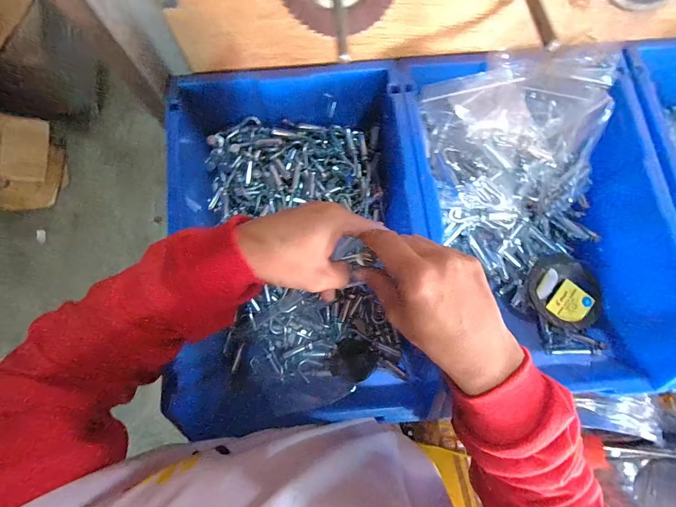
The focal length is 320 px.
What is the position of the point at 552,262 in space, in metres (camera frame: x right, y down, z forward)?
(0.320, 0.014, 0.473)

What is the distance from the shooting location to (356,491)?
278 millimetres

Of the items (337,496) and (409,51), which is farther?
(409,51)

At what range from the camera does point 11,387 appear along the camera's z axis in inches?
9.31

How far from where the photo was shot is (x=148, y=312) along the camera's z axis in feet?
0.86

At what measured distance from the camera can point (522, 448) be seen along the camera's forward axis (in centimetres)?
23.6

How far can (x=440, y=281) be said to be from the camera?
225mm

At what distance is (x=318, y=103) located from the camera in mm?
466

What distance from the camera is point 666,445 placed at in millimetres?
509

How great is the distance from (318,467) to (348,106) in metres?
0.45

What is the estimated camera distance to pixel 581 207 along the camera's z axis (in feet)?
1.51

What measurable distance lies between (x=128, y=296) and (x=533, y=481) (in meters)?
0.35

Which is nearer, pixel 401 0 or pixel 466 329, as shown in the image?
pixel 466 329

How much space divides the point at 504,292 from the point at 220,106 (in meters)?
0.50

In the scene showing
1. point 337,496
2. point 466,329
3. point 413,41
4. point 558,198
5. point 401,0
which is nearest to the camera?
point 466,329

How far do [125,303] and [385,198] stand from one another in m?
0.33

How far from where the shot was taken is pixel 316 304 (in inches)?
18.17

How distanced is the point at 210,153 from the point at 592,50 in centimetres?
52.8

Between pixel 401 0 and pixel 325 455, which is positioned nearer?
pixel 325 455

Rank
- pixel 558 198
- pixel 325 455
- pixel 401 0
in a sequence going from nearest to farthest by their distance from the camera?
pixel 325 455 < pixel 401 0 < pixel 558 198

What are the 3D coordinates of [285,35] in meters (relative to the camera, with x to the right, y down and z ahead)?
(-0.059, -0.245, 0.357)

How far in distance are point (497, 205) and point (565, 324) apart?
0.677 feet

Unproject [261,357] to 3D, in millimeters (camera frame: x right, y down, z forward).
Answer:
(-111, 150, 459)
